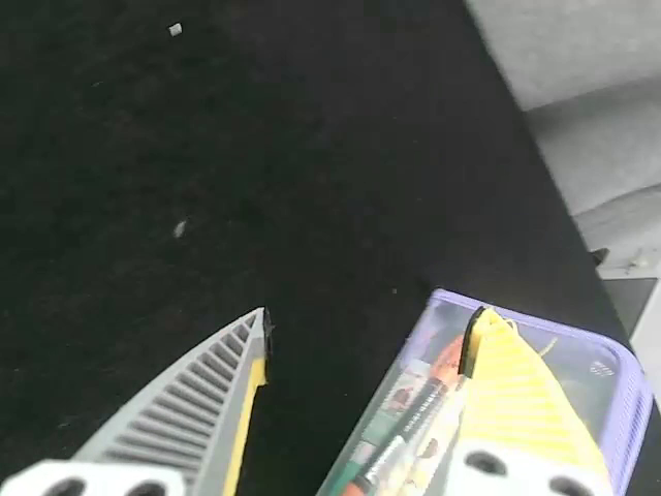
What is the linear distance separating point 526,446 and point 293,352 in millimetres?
199

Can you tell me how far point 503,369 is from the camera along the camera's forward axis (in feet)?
0.334

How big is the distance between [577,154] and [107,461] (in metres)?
0.495

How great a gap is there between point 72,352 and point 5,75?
13.7cm

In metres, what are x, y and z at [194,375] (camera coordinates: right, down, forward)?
(-0.033, 0.031, 0.114)

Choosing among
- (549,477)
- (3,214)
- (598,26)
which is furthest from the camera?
(598,26)

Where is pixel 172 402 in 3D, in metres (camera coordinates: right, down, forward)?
(-0.035, 0.034, 0.104)

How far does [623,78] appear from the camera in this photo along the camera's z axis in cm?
40.8

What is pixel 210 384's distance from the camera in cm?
11.3

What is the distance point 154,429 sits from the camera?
0.097 metres

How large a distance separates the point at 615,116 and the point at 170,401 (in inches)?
18.36

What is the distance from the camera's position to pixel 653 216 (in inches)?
18.82

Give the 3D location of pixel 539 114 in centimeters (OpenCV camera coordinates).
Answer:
(20.4, -13.1, 45.8)

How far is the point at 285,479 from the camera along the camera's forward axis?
250 millimetres

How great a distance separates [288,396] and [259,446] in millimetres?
30

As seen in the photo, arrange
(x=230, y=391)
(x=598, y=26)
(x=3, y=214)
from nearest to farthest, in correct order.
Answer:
1. (x=230, y=391)
2. (x=3, y=214)
3. (x=598, y=26)

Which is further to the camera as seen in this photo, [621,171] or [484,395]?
[621,171]

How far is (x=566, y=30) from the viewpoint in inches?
16.03

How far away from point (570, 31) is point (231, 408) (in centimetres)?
44.0

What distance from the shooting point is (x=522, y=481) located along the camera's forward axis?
0.072 m

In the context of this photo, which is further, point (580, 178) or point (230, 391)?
point (580, 178)

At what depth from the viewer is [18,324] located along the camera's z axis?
20.4 centimetres

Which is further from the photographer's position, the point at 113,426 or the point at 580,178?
the point at 580,178
